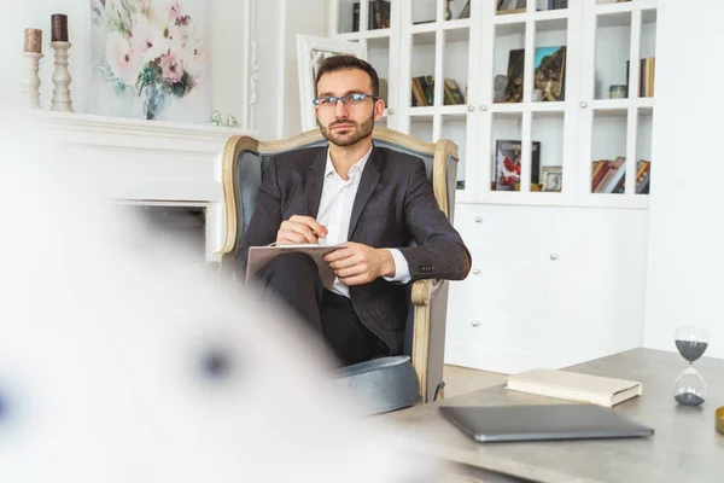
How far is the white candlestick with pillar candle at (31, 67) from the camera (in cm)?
297.3
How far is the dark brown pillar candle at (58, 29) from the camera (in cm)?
305.9
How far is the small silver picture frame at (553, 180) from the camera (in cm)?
362.5
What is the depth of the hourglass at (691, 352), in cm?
129.3
